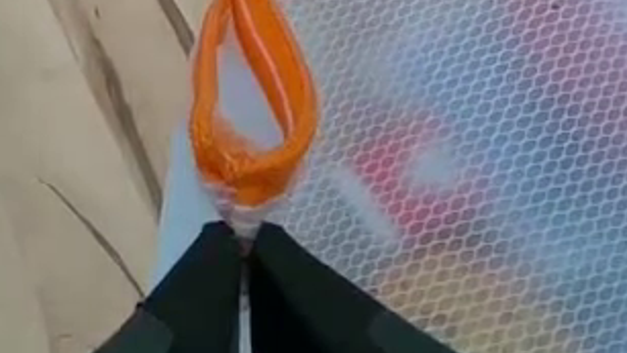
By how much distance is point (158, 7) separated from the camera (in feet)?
0.798

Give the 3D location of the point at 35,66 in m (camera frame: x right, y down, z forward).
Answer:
(-0.101, -0.040, 0.225)

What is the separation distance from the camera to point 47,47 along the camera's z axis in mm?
228

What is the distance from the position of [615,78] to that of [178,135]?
0.444 ft

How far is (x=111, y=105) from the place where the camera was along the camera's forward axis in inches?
8.82

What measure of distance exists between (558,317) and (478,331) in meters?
0.023

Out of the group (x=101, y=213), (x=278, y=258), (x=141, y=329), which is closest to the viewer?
(x=141, y=329)

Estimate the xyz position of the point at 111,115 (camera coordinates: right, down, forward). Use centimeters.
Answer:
(-7.1, -2.2, 22.3)

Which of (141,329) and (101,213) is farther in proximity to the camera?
(101,213)

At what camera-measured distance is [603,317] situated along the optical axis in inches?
7.92

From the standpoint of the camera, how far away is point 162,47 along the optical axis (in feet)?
0.775

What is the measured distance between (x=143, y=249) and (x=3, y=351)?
0.053 meters

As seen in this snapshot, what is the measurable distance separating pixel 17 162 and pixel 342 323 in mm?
173

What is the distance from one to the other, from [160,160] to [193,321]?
0.513 feet

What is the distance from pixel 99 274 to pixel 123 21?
0.097 m

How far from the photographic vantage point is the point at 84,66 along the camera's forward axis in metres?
0.228

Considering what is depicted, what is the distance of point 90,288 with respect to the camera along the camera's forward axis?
0.654ft

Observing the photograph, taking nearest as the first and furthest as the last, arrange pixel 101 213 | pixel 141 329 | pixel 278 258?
pixel 141 329 < pixel 278 258 < pixel 101 213

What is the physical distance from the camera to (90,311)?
0.645 feet

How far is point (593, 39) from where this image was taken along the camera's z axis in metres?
0.218

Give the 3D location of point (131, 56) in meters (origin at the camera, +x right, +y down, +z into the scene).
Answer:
(-0.067, -0.044, 0.233)
